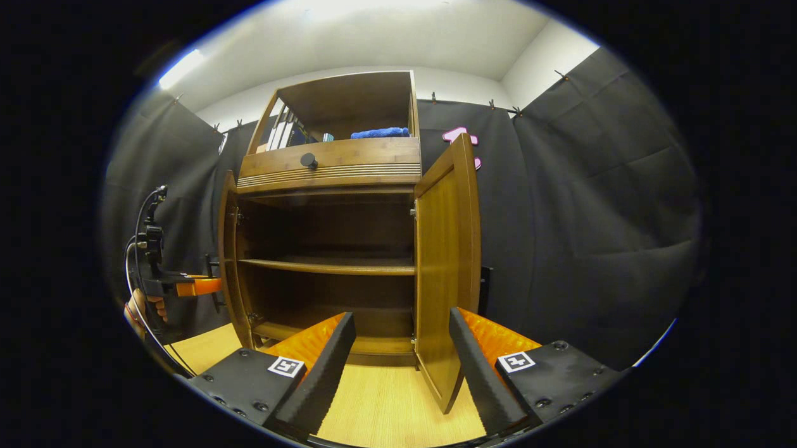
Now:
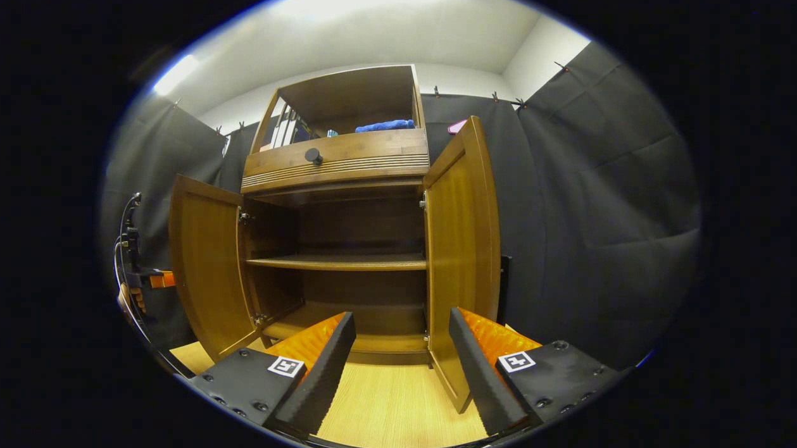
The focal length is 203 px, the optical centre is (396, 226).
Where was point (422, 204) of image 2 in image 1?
[412, 212]
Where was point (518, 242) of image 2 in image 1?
[506, 249]
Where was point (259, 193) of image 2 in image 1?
[255, 194]
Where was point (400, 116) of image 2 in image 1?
[396, 121]
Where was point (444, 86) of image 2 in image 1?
[442, 92]
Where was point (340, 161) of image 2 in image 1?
[334, 166]
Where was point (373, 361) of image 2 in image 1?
[362, 362]
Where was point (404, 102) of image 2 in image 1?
[401, 107]
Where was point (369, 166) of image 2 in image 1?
[363, 173]
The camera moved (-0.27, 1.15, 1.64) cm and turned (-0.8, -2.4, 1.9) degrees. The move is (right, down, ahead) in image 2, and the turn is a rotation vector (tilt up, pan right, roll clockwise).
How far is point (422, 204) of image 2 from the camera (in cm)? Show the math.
Match in image 1: (412, 212)
Lens distortion: small
With the camera's turn undone = (412, 212) rotated by (0.8, 2.4, -1.9) degrees = (420, 208)
Shift in y = 208 - 204 = 4 px, too small to triangulate
Estimated depth ~ 48.1 cm
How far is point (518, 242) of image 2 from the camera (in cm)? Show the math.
Match in image 1: (506, 249)
Lens distortion: too large to triangulate
Estimated depth ~ 87.3 cm
